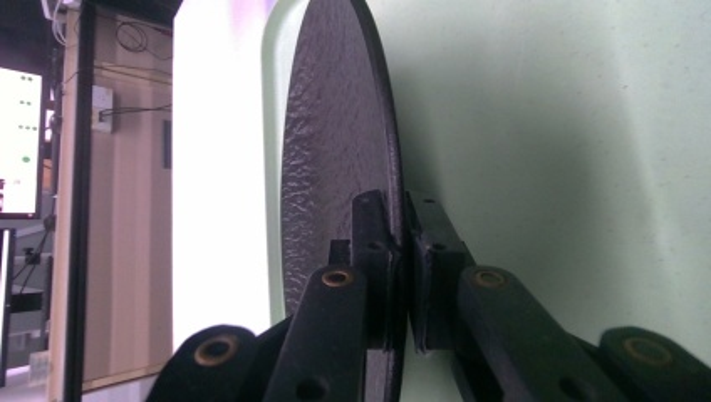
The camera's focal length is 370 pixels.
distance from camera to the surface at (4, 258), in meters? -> 1.47 m.
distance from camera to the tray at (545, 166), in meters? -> 0.13 m.
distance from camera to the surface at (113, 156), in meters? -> 1.42 m.
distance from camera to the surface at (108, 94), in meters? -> 1.44 m.
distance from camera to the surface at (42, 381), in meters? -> 1.19 m.
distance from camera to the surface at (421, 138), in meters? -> 0.18 m.
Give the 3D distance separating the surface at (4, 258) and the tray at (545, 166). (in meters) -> 2.02 m.
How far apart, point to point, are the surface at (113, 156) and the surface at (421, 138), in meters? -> 1.59 m.
